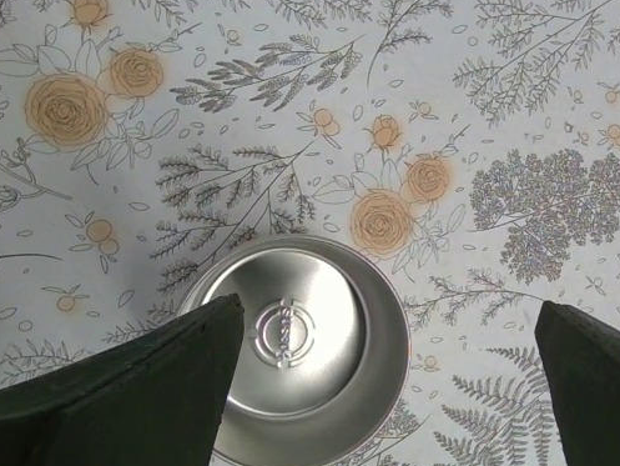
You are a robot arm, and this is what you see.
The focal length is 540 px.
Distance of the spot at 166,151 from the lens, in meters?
0.315
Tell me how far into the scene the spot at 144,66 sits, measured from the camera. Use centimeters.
31.4
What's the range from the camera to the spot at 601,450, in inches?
3.8
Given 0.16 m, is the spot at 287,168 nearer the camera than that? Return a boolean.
false
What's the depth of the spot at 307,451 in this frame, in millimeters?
273
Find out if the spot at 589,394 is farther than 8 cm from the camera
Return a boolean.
true
